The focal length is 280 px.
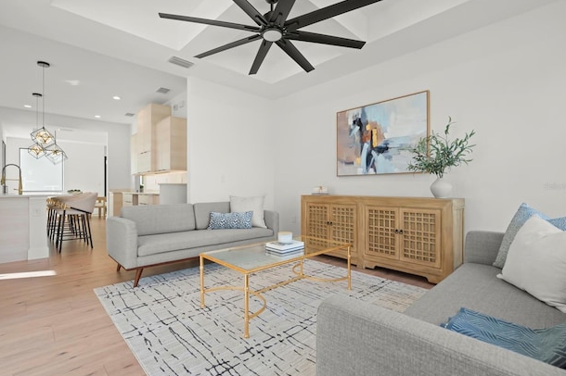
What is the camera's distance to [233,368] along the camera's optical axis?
156cm

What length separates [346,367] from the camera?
0.81 m

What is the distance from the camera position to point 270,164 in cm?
539

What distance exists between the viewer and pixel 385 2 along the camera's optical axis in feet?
9.64

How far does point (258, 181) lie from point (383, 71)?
2755 mm

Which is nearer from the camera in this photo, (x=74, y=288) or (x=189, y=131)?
(x=74, y=288)

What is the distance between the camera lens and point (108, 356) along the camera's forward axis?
168 cm

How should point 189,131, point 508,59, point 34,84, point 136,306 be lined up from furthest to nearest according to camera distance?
point 34,84 > point 189,131 > point 508,59 > point 136,306

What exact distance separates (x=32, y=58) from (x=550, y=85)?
21.8 ft

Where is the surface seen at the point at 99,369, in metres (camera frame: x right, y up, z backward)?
(-1.04, -1.03, -1.56)

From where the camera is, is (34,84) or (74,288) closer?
(74,288)

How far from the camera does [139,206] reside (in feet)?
11.0

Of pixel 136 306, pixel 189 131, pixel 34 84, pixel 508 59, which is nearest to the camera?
pixel 136 306

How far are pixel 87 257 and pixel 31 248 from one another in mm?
699

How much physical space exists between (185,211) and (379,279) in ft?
8.41

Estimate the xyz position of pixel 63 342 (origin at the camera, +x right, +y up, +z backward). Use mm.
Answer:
(-1452, -1022, -1814)

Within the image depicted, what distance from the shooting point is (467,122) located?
9.92 feet

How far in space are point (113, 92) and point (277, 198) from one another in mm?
4098

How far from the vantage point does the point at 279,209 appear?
5.31 metres

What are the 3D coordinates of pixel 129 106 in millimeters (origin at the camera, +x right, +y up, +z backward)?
(-3750, 2005, -6670)

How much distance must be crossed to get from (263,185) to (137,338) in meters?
3.60

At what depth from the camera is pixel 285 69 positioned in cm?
431
